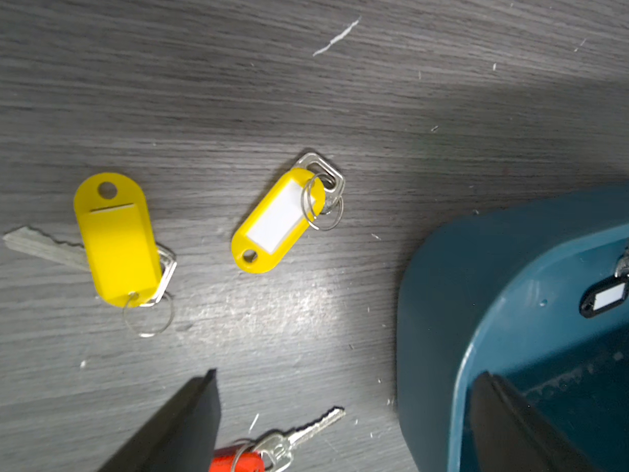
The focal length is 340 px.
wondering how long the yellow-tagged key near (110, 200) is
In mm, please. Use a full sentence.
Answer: In real life, the yellow-tagged key near (110, 200) is about 49 mm long.
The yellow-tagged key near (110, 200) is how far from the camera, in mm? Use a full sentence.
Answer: Relative to the camera, the yellow-tagged key near (110, 200) sits at a depth of 123 mm.
